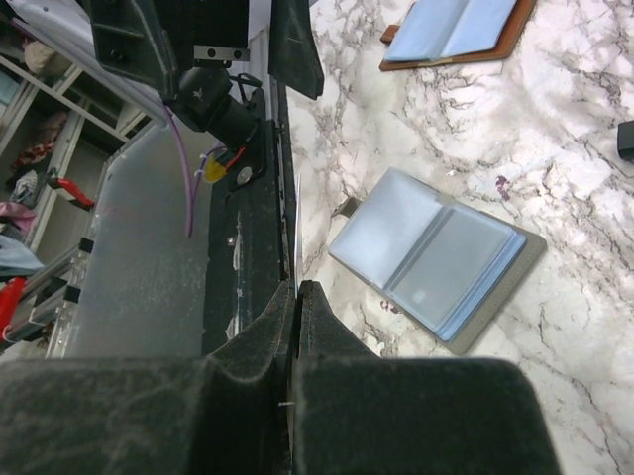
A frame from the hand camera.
the brown cover located at [512, 36] depth from viewpoint: 14 in
closer to camera (the point at [26, 120] vs the point at [459, 244]): The point at [459, 244]
viewer distance to the point at [190, 223]: 23 in
more distant of the point at [382, 223] / the point at [369, 78]: The point at [369, 78]
